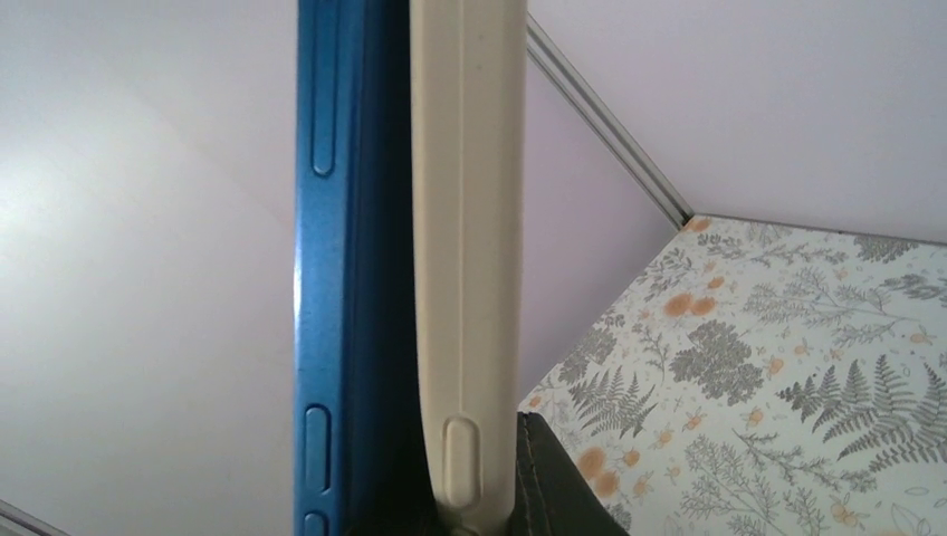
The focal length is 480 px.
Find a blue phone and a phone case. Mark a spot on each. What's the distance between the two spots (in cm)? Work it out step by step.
Blue phone: pixel (356, 356), depth ≈ 6.6 cm
Phone case: pixel (468, 34), depth ≈ 4.8 cm
Offset across the image ≈ 3.9 cm
Depth offset = 6.6 - 4.8 = 1.8 cm
Distance = sqrt(offset across the image^2 + depth offset^2) = sqrt(3.9^2 + 1.8^2) = 4.3 cm
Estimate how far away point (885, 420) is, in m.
0.369
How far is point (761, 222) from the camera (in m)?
0.635
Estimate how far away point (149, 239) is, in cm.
64.9
